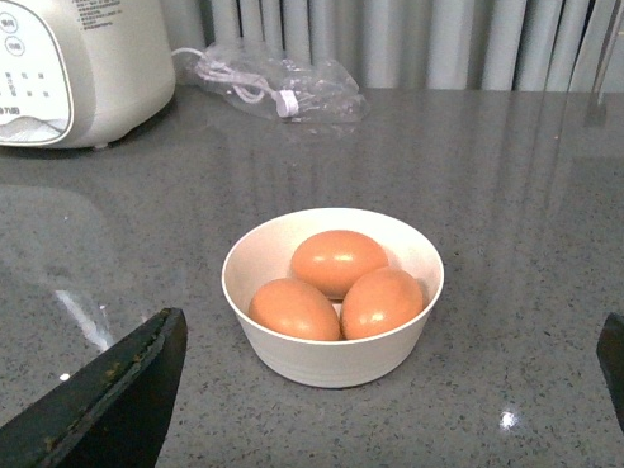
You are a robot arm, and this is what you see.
The point at (22, 114) is at a depth of 47.9 cm.
Straight-line distance, the point at (552, 227) to the point at (131, 27): 43.5 cm.
Between the point at (481, 178) and the point at (250, 133), the one lying at greater depth is the point at (250, 133).
From where the picture was taken, the point at (524, 346) is about 28.4 cm away.
In camera coordinates, the point at (552, 227) has a depth of 38.8 cm.
